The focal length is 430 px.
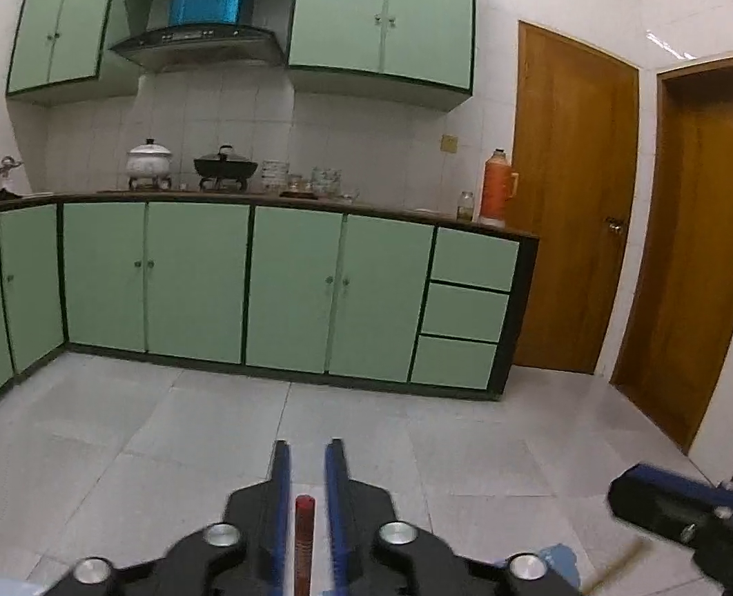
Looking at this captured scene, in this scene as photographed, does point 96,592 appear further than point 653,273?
No

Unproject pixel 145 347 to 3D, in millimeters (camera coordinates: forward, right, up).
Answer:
(1764, -1018, -217)

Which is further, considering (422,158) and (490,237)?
(422,158)

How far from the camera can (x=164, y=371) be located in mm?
1742

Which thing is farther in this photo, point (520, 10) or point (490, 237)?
point (520, 10)

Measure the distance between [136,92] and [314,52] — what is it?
1.13m

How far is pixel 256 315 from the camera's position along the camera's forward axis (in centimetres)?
175.6

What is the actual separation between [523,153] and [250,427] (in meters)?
1.97

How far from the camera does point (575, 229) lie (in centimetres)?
230.1

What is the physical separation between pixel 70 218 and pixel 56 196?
137 mm

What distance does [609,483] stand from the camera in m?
1.36

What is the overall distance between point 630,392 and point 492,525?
1.77 meters

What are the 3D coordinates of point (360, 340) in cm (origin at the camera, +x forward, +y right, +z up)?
(180.5, -2.4, -17.9)

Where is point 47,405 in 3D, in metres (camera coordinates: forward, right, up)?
(1.257, -1.228, -0.395)

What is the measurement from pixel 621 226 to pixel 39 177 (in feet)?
11.77

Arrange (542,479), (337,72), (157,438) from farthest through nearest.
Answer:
(337,72) → (542,479) → (157,438)

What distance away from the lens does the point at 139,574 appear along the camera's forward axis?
2.45 inches

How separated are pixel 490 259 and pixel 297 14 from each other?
133.9cm

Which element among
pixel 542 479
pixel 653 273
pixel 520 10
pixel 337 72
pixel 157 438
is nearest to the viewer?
pixel 157 438

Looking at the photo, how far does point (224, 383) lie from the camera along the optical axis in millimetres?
1726

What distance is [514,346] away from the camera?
72.84 inches

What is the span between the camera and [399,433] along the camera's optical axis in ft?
5.12

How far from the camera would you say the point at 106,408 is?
1351mm
